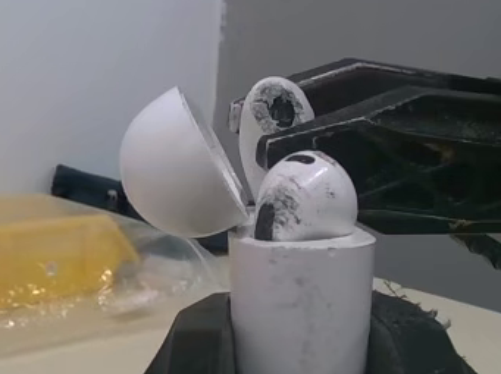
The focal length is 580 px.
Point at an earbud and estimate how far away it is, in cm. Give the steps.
Position in the image: (306, 203)
Opposite edges: (257, 196), (356, 196)
Size in pixels = 356 - 257 = 99 px
Actual size: about 1.4 cm
Depth = focal length * actual size / size in pixels = 580 * 1.4 / 99 = 8.2 cm
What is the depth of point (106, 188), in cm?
66.2
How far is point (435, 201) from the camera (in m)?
0.10
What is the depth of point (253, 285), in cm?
7.8
